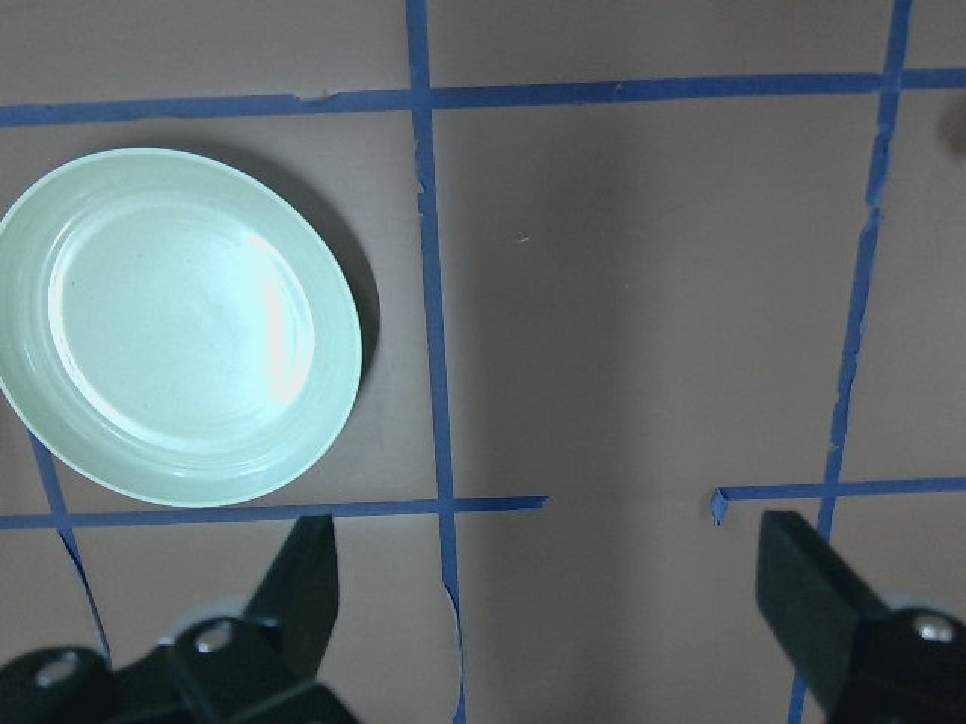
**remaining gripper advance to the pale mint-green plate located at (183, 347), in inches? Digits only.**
9.2

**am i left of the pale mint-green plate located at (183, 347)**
no

